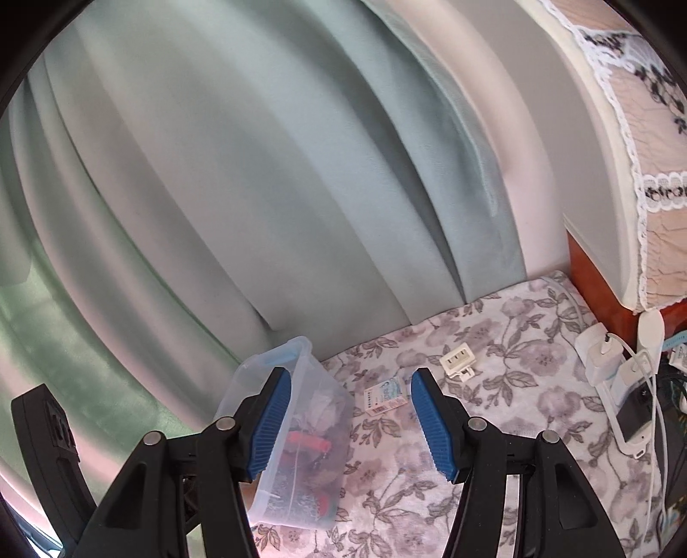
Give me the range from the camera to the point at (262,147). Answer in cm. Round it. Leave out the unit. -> 30
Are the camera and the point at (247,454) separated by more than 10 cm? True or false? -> false
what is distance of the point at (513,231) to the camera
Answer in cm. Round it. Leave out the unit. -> 36
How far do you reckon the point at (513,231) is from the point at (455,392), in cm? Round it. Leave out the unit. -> 28
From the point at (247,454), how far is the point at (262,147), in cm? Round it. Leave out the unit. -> 35
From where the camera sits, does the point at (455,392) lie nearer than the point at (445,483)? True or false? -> false
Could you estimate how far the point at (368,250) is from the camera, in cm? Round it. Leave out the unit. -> 38
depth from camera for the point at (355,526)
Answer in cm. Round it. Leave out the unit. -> 27
